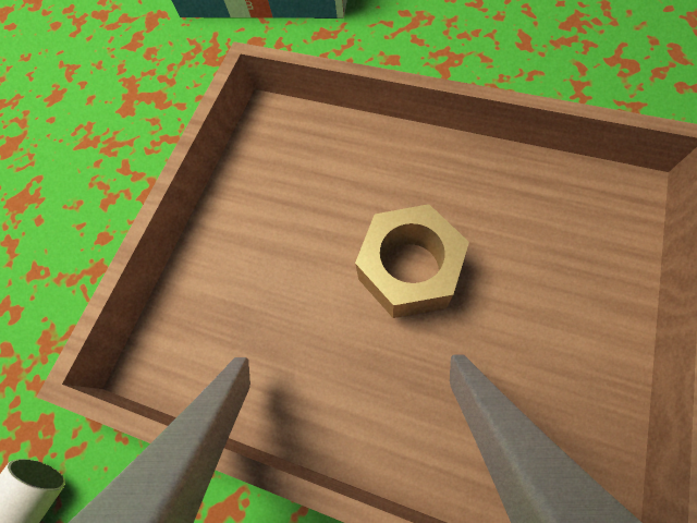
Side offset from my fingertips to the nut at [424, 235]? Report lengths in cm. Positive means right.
+3.1
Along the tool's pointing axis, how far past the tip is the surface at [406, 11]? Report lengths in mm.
131
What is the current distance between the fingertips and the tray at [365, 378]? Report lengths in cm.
1.6
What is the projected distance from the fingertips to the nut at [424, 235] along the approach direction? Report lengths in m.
0.032
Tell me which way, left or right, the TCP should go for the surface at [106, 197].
left
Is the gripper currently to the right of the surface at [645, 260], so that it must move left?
No
